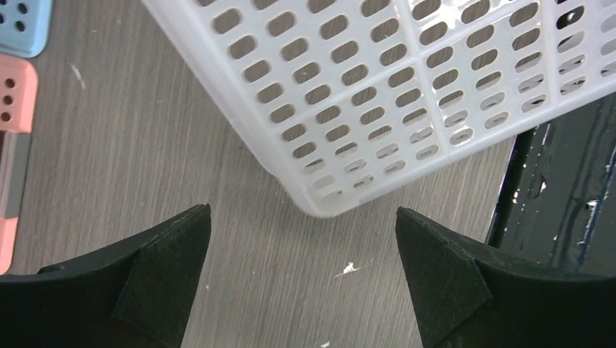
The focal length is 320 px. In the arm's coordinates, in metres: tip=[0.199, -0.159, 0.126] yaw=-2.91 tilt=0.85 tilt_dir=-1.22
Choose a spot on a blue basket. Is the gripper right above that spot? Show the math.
Blue basket: pixel (33, 28)
Where the gripper would land: (322, 192)
Gap right in the picture ≈ -0.249 m
Gap up in the picture ≈ 0.141 m
Picture right, in the arm's axes = (cos(yaw), sin(yaw)) = (cos(-2.91), sin(-2.91)) = (-0.973, -0.230)
Picture up, in the arm's axes = (-sin(yaw), cos(yaw)) = (0.230, -0.973)
Move = gap right × picture right + gap up × picture up = -0.249 × (-0.973, -0.230) + 0.141 × (0.230, -0.973) = (0.275, -0.080) m
New position = tip + move = (0.199, -0.159) + (0.275, -0.080) = (0.474, -0.239) m
Length of the move = √(0.275² + (-0.080)²) = 0.286 m
Lined up (within 0.02 m)? 0.286 ≥ 0.02, so no
